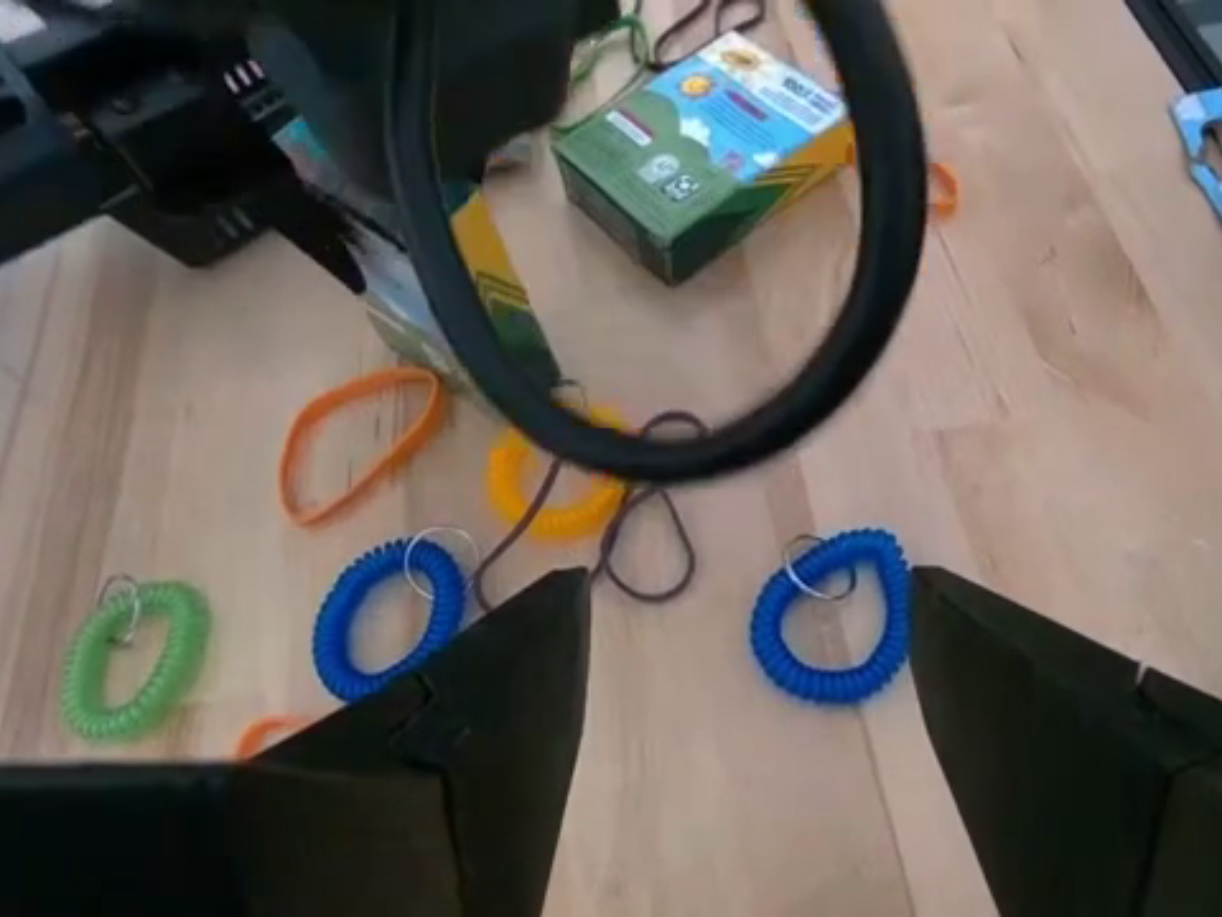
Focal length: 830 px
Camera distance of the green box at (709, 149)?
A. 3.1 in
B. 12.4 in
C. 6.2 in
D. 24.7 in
B.
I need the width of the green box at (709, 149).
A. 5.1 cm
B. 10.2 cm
B.
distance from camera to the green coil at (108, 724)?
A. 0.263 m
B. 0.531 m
A.
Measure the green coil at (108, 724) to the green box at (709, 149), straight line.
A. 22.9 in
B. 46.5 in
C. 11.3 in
C.
